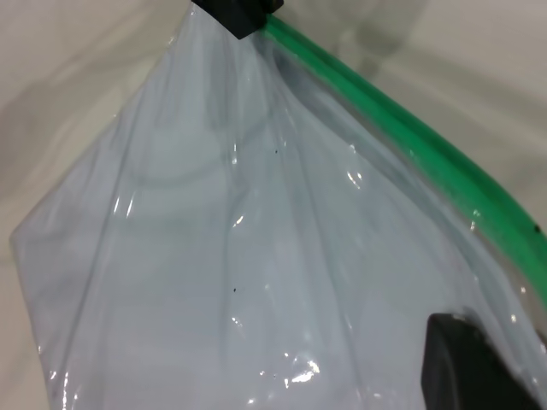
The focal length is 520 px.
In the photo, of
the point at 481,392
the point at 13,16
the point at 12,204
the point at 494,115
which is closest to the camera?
the point at 481,392

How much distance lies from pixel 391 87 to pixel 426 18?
3.5 centimetres

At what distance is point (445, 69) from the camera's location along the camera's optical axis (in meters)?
0.215

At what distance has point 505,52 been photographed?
20.3cm

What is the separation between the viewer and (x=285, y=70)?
252mm

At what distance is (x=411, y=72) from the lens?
0.734 feet

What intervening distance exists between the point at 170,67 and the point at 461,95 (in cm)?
17.4

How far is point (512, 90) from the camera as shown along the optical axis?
0.643 feet

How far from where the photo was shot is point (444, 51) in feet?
0.716

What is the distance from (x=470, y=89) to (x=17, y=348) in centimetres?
27.4

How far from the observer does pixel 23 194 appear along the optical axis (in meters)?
0.361

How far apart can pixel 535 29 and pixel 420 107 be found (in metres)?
0.050

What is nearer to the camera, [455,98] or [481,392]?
[481,392]

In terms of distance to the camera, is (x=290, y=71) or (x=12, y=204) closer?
(x=290, y=71)

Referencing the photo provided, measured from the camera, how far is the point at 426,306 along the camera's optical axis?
185mm

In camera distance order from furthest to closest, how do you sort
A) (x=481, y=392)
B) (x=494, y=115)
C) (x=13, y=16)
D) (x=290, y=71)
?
(x=13, y=16), (x=290, y=71), (x=494, y=115), (x=481, y=392)

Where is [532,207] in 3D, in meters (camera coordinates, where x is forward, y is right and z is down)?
(0.178, 0.090, 0.000)

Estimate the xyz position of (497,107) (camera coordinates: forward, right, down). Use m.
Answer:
(0.198, 0.086, -0.039)

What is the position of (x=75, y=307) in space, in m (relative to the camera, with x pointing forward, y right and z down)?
(0.284, -0.105, 0.053)

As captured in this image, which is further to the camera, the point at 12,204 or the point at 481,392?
the point at 12,204

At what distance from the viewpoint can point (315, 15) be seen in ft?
0.880

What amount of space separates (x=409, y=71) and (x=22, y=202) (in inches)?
10.62
